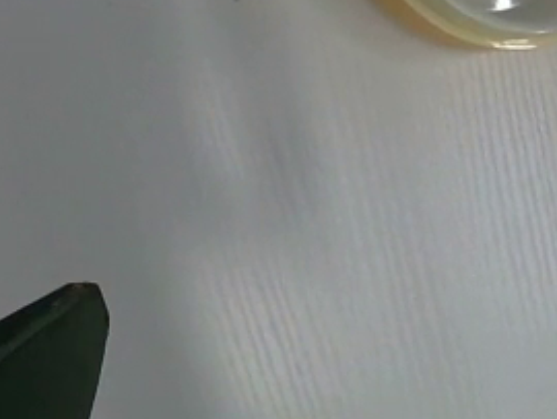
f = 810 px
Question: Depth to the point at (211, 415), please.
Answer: 32.3 cm

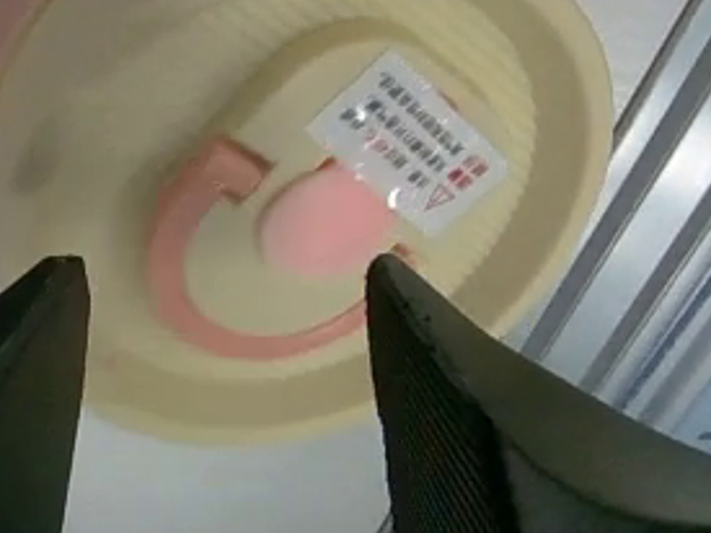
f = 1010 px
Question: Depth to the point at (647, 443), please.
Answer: 8.7 cm

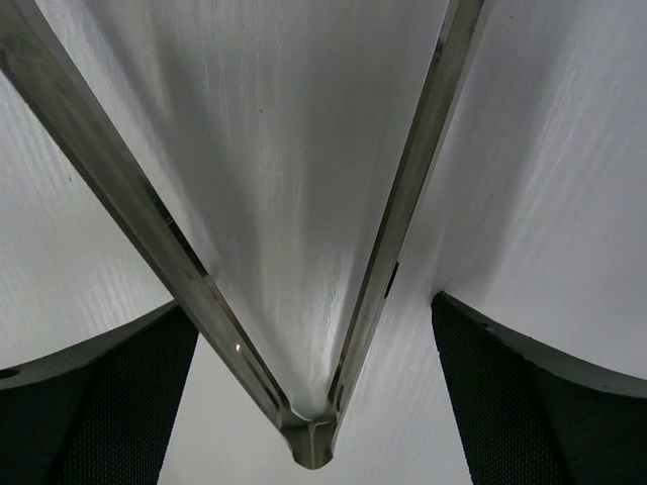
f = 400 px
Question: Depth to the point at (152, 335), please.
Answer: 10.6 cm

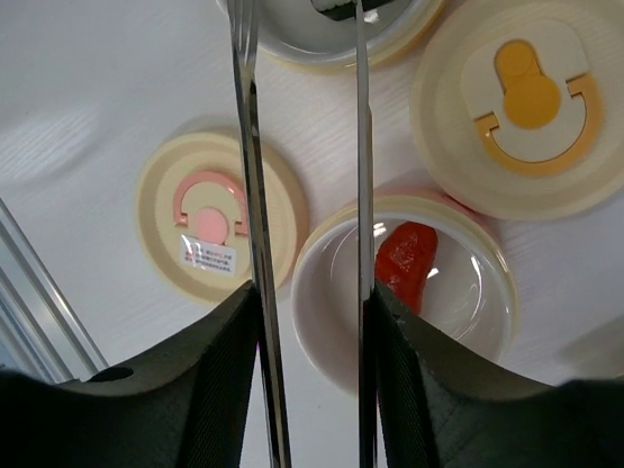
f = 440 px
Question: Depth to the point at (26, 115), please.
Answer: 31.7 cm

